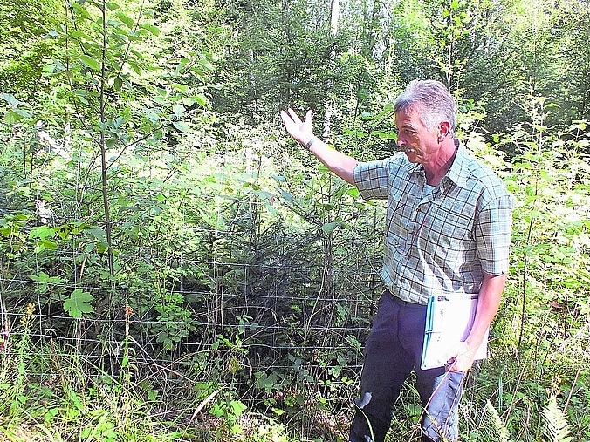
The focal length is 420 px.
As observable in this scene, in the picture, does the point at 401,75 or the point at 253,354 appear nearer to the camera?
the point at 253,354

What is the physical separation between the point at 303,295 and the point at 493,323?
1.25 m

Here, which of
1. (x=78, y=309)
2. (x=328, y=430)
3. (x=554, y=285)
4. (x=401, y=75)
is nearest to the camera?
(x=78, y=309)

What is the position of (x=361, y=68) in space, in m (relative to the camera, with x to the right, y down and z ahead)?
(1.93, -4.42, 12.28)

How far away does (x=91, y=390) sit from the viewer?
6.48 ft

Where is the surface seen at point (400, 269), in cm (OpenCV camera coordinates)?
(40, 19, 163)

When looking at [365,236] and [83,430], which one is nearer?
[83,430]

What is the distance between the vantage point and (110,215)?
2.40 m

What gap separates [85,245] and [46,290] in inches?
15.2

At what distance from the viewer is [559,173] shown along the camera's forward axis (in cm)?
281

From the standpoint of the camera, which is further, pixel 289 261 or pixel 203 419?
pixel 289 261

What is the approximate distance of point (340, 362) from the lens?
2356 millimetres

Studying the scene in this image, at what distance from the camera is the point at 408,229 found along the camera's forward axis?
5.30 ft

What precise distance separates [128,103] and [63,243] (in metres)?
0.90

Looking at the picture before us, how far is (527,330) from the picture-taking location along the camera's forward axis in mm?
2684

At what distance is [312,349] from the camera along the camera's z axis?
2.41m

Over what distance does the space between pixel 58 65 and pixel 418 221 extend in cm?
170

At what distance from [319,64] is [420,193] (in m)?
12.4

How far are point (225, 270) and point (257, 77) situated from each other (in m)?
12.4

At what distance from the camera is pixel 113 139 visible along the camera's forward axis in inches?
78.4

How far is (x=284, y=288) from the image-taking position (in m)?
2.48

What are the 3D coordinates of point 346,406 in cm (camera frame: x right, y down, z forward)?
(29, 105, 239)

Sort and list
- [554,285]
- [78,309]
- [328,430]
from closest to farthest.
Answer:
1. [78,309]
2. [328,430]
3. [554,285]
